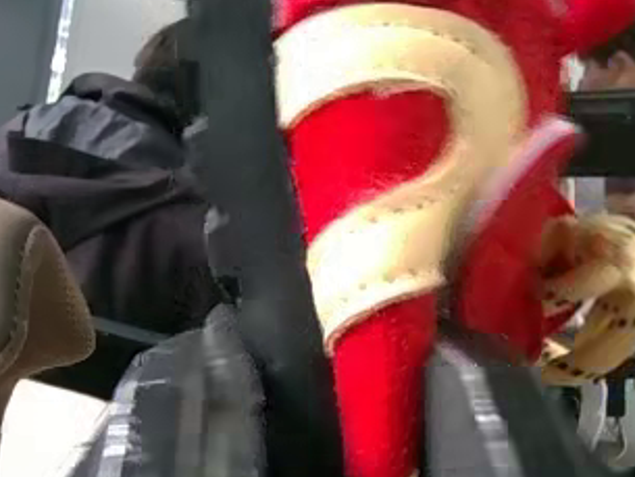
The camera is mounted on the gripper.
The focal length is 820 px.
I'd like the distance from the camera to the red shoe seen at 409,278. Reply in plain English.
Approximately 0.085 m.
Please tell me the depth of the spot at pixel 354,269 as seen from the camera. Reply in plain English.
The camera is 0.086 m from the spot at pixel 354,269.
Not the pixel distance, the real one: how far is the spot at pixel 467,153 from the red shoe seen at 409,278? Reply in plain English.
0.017 m
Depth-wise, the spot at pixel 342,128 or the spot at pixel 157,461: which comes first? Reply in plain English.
The spot at pixel 157,461, I think.
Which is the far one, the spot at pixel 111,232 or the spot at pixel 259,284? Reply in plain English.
My answer is the spot at pixel 111,232.
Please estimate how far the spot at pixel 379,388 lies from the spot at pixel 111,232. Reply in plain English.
Approximately 0.839 m.
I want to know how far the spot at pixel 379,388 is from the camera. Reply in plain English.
I'd say 0.082 m.
